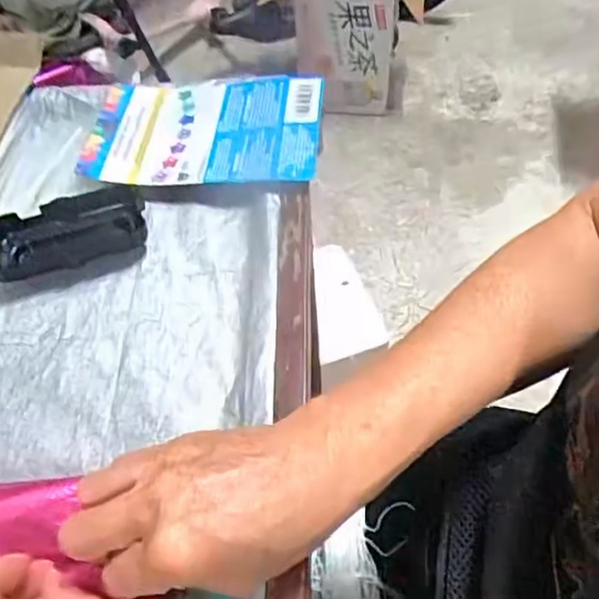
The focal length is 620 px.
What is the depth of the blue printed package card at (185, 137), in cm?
48.8
